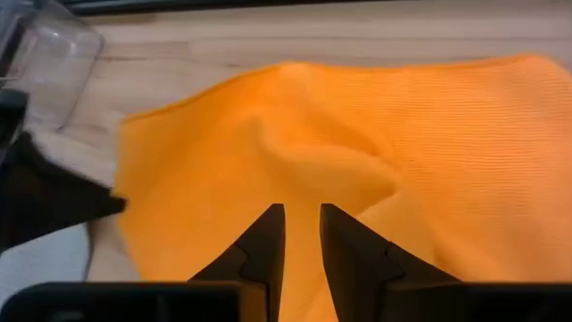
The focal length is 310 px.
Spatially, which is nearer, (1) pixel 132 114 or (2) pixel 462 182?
(2) pixel 462 182

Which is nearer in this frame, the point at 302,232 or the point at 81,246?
the point at 302,232

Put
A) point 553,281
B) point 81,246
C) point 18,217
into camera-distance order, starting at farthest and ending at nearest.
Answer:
point 81,246, point 18,217, point 553,281

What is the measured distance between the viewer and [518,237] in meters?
0.178

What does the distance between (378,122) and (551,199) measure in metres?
0.107

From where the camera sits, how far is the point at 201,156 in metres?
0.286

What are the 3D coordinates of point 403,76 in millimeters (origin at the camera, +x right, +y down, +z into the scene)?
(86, -62, 230)

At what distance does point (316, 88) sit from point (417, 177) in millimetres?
101

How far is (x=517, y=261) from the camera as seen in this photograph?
0.176 metres

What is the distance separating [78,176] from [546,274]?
300 mm

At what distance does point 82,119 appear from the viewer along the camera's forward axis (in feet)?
1.303

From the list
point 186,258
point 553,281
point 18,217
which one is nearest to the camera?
point 553,281

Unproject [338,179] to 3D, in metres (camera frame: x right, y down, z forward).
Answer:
(0.036, 0.013, 0.217)

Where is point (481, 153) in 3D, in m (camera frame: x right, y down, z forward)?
(0.122, -0.004, 0.197)

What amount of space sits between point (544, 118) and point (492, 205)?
0.198 feet

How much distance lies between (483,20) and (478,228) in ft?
0.463

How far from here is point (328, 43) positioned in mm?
265

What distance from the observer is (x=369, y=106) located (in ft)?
0.753

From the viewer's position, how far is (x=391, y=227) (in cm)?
19.2

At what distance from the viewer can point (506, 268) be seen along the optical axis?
0.580 ft

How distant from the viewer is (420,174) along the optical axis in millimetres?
207

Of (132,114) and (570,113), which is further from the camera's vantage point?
(132,114)

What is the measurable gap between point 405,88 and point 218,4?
0.745 feet
